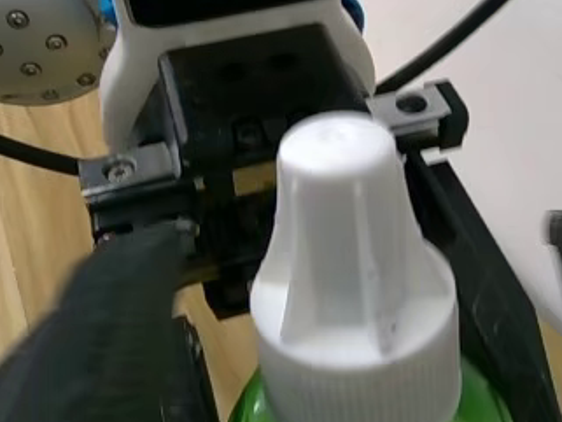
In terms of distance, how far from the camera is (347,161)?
76mm

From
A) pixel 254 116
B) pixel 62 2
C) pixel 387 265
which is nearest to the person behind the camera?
pixel 387 265

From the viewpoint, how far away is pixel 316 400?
0.288 feet

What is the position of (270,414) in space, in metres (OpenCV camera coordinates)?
(-0.001, 0.029, 0.099)

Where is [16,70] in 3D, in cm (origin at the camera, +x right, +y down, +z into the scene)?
(-7.7, -4.1, 20.0)

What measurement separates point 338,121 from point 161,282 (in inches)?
1.31

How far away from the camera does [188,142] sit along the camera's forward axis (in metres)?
0.13

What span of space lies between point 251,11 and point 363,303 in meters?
0.07

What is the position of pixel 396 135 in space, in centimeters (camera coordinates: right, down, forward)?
(2.3, -1.5, 13.7)

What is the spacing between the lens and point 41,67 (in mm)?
202

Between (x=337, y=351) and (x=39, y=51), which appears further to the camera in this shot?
(x=39, y=51)

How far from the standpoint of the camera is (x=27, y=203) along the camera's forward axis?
1.478ft

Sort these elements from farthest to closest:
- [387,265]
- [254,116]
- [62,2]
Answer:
[62,2] → [254,116] → [387,265]

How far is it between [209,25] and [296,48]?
0.72 inches

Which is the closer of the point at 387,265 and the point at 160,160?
the point at 387,265

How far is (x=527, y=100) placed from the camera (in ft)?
1.04

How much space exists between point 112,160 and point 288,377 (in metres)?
0.07

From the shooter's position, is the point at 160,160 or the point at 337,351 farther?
the point at 160,160

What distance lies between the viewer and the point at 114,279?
0.09 metres

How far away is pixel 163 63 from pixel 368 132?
0.07 meters

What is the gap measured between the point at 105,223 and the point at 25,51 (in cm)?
9.0

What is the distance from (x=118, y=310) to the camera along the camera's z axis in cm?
8.2

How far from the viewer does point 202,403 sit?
0.352ft
